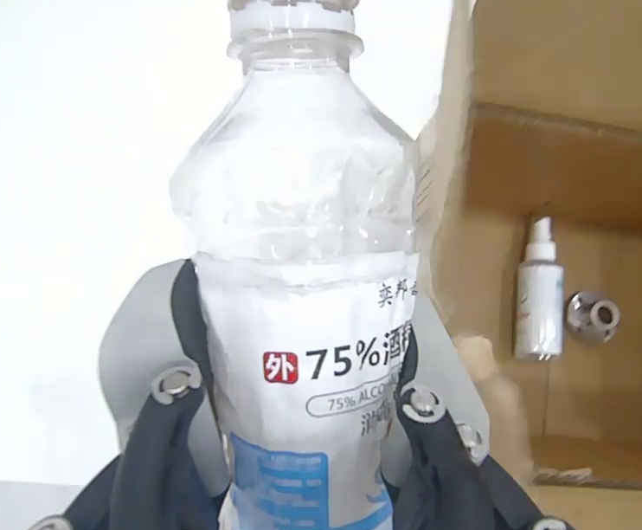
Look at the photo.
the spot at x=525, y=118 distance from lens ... 0.290 m
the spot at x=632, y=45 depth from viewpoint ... 0.258 m
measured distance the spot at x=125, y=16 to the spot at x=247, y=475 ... 0.499 m
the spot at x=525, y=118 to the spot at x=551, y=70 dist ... 0.031 m
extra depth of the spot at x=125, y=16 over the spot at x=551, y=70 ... 0.170 m
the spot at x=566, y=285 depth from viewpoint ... 0.428 m
